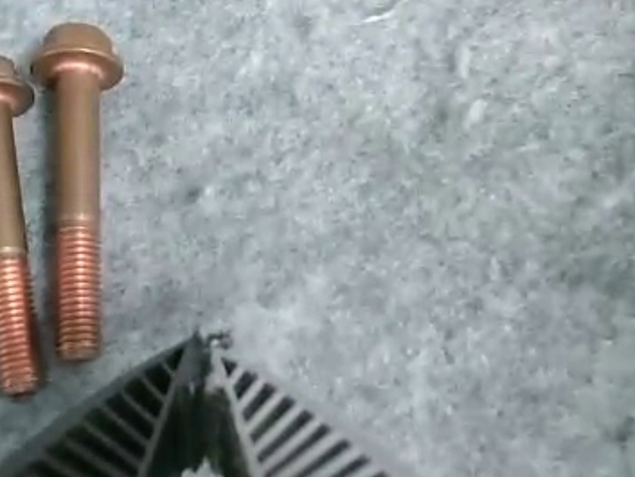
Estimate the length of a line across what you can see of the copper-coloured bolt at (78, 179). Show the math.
Real size ≈ 7.4 cm
Edge pixels: (78, 24), (78, 360)
Size in pixels = 360 − 24 = 336 px
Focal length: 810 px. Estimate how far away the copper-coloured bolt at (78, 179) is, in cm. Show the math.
Depth = focal length × real size ÷ size in pixels = 810 × 7.4 ÷ 336 = 17.8 cm
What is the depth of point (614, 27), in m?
0.192
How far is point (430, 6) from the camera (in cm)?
19.6
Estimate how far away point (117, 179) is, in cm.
18.2
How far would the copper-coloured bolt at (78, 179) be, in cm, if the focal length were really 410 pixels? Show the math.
Depth = focal length × real size ÷ size in pixels = 410 × 7.4 ÷ 336 = 9.0 cm
